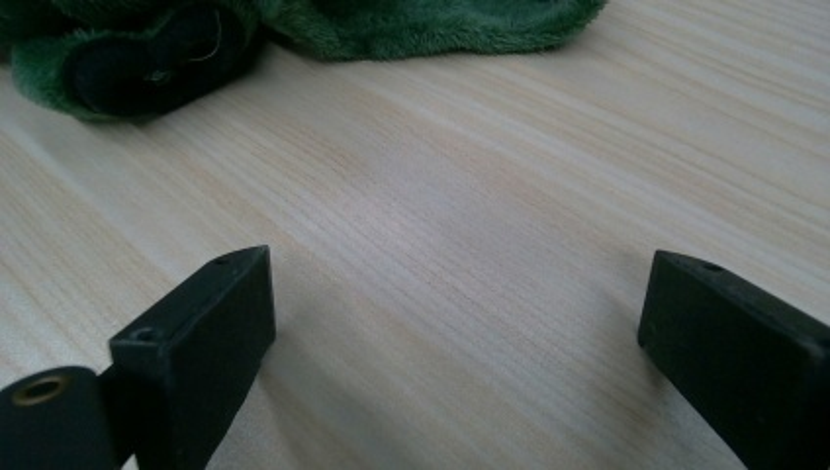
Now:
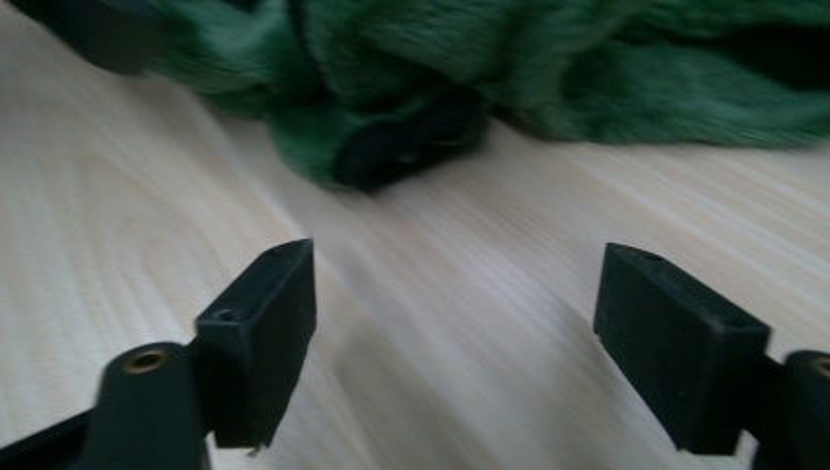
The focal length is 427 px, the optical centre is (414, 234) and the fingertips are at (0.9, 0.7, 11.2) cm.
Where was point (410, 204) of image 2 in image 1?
[185, 134]
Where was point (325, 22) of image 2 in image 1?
out of view
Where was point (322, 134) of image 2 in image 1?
[52, 55]
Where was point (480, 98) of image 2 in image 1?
[229, 13]
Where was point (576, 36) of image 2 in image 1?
out of view
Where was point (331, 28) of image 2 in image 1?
out of view
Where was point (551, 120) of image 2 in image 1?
[310, 34]
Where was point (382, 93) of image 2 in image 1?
[119, 8]
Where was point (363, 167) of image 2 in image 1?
[97, 84]
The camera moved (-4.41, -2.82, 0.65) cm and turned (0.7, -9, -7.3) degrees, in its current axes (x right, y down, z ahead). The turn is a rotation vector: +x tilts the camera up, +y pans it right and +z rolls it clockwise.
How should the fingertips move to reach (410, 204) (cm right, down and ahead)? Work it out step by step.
Same point in image 1: (185, 134)
Lens distortion: small
Without the rotation = (185, 134) rotated by (-0.7, 9, 7.3) degrees = (278, 123)
Disparity in x = 278 - 410 = -132 px
Pixels from centre = 278 - 414 = -136 px
Depth = (focal length * move right - pixels from centre * move ahead) / disparity = (427 * (-4.41) - (-136) * 0.65) / (-132) = (-1883.07 - (-88.4)) / (-132) = -1794.67 / (-132) = 13.6 cm
Right of the camera = (x - centre x) * depth / focal length = (410 - 414) * 13.6 / 427 = -0.1 cm
Down from the camera = (y - centre y) * depth / focal length = (204 - 234) * 13.6 / 427 = -1.0 cm
From the fingertips = (right, down, depth) - fingertips = (-0.1, -1.0, 13.6) - (0.9, 0.7, 11.2) = (-1.0, -1.7, 2.4) cm
Between the fingers? no
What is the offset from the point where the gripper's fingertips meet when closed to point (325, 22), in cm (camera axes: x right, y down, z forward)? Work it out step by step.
Same point in image 1: out of view, so can't triangulate
Estimated depth ~ 10.4 cm
Right of the camera = (x - centre x) * depth / focal length = (325 - 414) * 10.4 / 427 = -2.2 cm
Down from the camera = (y - centre y) * depth / focal length = (22 - 234) * 10.4 / 427 = -5.2 cm
From the fingertips = (right, down, depth) - fingertips = (-2.2, -5.2, 10.4) - (0.9, 0.7, 11.2) = (-3.1, -5.9, -0.8) cm
Between the fingers? no
